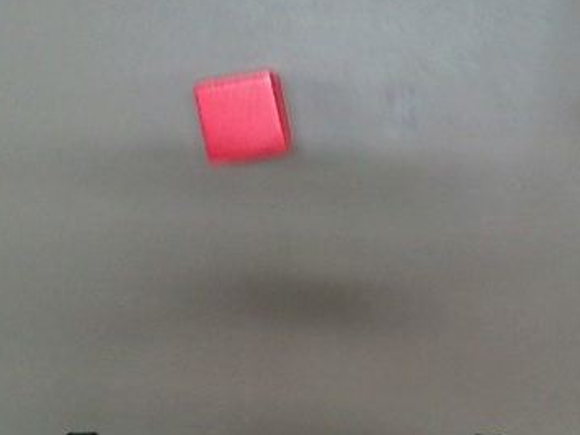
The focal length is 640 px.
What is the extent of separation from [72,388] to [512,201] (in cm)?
34.6

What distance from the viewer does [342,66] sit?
42.0 cm

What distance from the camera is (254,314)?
459 millimetres

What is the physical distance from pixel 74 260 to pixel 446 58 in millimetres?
294

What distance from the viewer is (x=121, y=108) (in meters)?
0.433

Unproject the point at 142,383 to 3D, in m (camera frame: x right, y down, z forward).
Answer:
(-0.108, 0.122, 0.474)

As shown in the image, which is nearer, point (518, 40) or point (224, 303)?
point (518, 40)

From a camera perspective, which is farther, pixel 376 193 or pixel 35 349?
pixel 35 349

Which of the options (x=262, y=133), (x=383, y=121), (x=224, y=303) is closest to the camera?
(x=262, y=133)

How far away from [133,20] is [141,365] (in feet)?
0.798

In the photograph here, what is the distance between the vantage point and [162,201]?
445 mm

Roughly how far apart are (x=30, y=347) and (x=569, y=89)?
0.422 m

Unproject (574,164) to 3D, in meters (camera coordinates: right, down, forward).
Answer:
(0.197, -0.037, 0.425)

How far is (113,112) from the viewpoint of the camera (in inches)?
17.07

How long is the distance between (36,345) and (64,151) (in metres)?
0.145

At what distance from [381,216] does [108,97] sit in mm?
202

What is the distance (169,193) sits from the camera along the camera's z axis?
0.444 m

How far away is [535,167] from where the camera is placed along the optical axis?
0.427m

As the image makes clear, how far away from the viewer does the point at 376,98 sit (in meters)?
0.423

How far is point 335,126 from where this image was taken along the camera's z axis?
42.9cm

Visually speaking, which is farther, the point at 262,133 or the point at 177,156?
the point at 177,156

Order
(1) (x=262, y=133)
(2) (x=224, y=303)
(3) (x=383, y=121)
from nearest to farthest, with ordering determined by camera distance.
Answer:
(1) (x=262, y=133), (3) (x=383, y=121), (2) (x=224, y=303)

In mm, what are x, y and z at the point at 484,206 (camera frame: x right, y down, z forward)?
(136, -8, 435)
